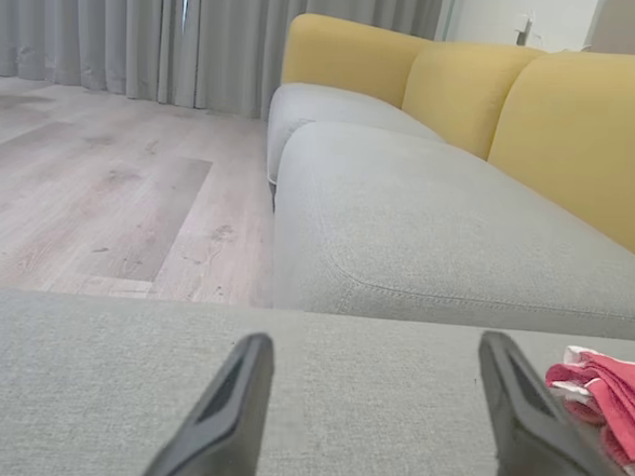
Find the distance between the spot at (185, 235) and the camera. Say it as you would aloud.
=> one hundred forty-nine centimetres
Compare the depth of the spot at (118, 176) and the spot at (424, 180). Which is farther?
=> the spot at (118, 176)
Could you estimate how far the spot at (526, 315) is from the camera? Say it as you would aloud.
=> fifty-nine centimetres
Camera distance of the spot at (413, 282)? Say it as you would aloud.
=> fifty-eight centimetres
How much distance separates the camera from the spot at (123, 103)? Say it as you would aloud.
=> three hundred nineteen centimetres
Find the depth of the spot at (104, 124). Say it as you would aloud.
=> two hundred fifty-eight centimetres
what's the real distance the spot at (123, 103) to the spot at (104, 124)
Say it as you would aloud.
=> sixty-seven centimetres
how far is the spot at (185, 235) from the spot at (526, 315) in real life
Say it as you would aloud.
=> one hundred nine centimetres
